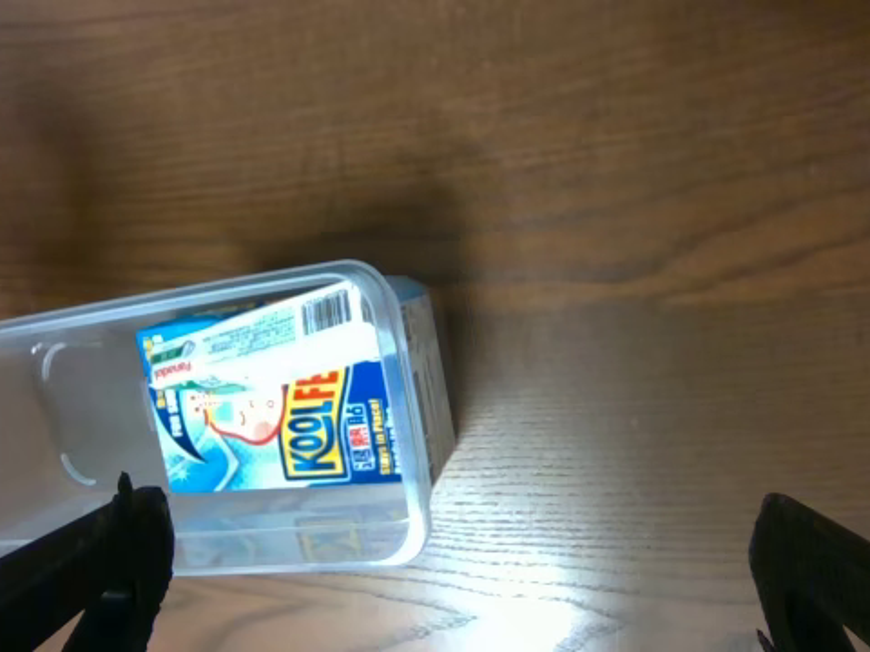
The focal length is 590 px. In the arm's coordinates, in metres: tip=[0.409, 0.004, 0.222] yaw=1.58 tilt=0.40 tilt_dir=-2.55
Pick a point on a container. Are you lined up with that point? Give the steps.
Container: at (20, 426)
Spot straight below the gripper: (560, 346)
Gap right in the image ≈ -0.363 m
Gap up in the image ≈ -0.067 m
Image right, in the arm's axes = (cos(yaw), sin(yaw)) = (cos(1.58), sin(1.58)) = (-0.009, 1.000)
Image up, in the arm's axes = (-sin(yaw), cos(yaw)) = (-1.000, -0.009)
Move = gap right × image right + gap up × image up = -0.363 × (-0.009, 1.000) + (-0.067) × (-1.000, -0.009) = (0.070, -0.362) m
Target = tip + move = (0.409, 0.004) + (0.070, -0.362) = (0.479, -0.358) m
Distance to move = √(0.070² + (-0.362)²) = 0.369 m
Lined up (within 0.02 m)? 0.369 ≥ 0.02, so no
